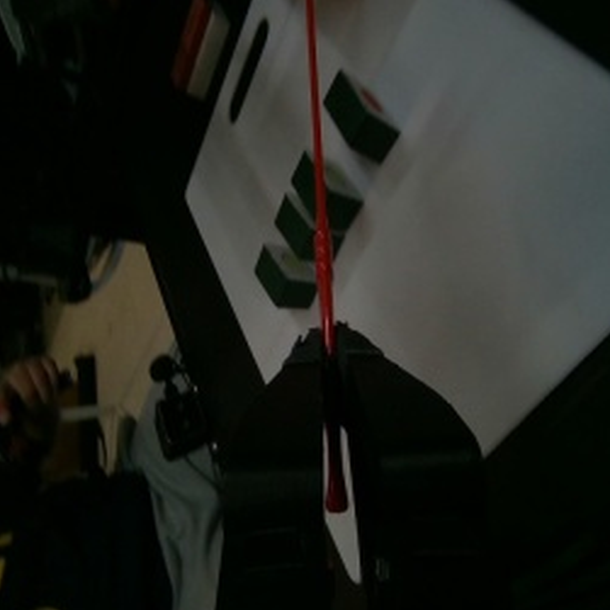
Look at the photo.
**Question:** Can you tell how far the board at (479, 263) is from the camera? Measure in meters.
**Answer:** 0.201 meters

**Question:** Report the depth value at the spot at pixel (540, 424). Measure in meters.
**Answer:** 0.178 meters

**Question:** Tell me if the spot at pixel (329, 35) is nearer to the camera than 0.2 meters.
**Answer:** no

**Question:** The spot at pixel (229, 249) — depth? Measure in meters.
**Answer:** 0.370 meters

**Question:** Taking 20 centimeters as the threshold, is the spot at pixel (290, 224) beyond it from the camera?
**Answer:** yes

